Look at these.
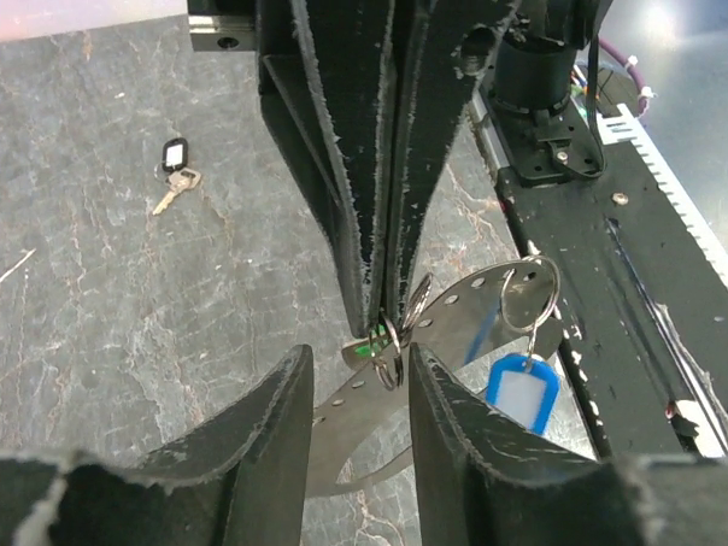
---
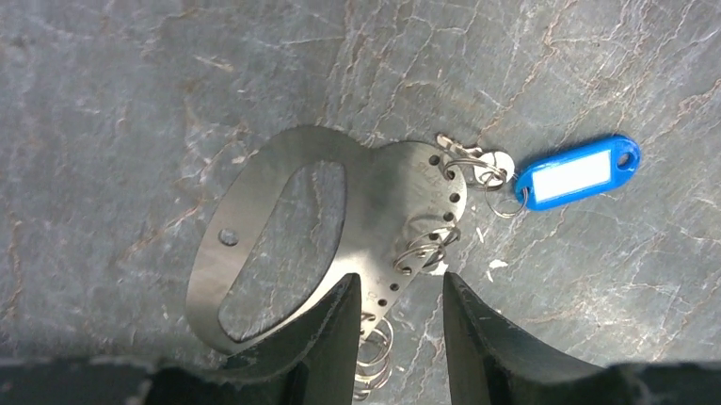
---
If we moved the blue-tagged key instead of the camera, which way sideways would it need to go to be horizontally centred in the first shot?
Left.

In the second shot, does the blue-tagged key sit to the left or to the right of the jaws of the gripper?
Right.

